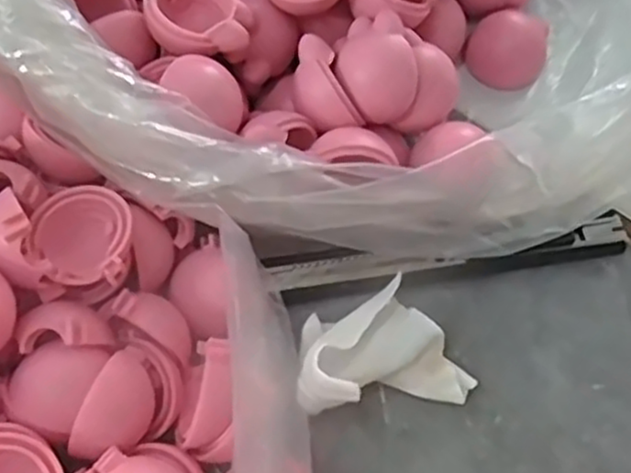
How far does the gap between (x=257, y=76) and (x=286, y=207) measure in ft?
0.187

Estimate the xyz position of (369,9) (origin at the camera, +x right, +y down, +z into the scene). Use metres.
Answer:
(0.017, -0.073, 0.238)

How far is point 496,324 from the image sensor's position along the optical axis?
9.29 inches

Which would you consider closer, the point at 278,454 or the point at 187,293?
the point at 278,454

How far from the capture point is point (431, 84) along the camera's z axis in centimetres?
23.4

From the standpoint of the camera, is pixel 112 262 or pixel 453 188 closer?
pixel 112 262

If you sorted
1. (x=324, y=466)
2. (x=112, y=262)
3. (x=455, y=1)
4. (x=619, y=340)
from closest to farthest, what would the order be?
(x=112, y=262) < (x=324, y=466) < (x=619, y=340) < (x=455, y=1)

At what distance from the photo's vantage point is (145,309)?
20.7 centimetres

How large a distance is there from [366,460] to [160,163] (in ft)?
0.345

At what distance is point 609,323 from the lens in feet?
0.790

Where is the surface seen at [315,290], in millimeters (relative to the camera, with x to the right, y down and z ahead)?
(0, 17, 236)

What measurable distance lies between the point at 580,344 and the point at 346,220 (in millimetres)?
87

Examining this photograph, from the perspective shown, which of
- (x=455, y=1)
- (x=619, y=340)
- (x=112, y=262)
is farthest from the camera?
(x=455, y=1)

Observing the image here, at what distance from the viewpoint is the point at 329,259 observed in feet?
0.780

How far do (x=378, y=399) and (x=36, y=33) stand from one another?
145 millimetres

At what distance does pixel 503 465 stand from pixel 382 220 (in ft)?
0.264

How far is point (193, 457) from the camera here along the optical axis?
0.200m

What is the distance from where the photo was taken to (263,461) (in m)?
0.193

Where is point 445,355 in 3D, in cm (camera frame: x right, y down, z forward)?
(4.0, 3.7, 22.8)

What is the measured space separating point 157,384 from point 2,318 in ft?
0.149

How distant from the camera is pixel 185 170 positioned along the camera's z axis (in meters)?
0.201

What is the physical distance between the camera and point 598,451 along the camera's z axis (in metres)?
0.222

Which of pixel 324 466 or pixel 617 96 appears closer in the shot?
pixel 324 466
